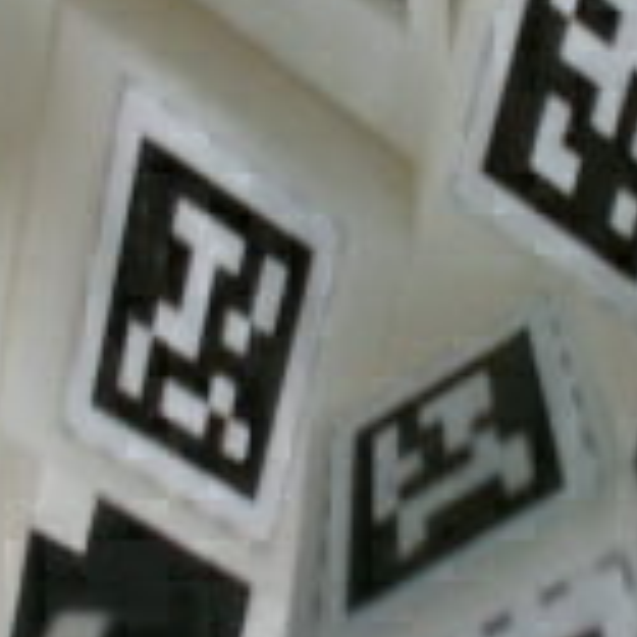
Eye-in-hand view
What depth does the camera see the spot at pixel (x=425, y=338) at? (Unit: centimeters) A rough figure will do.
10
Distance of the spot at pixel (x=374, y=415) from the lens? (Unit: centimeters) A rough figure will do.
9
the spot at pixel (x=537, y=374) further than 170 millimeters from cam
No
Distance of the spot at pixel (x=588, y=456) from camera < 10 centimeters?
Yes
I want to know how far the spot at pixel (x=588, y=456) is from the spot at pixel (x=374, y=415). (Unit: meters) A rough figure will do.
0.03
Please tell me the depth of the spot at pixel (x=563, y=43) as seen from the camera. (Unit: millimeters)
91
